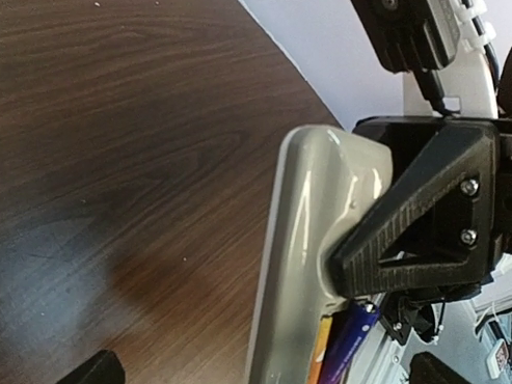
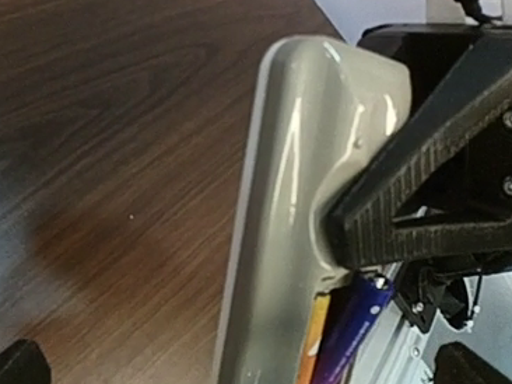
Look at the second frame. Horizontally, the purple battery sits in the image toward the right.
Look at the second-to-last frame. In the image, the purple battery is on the right.
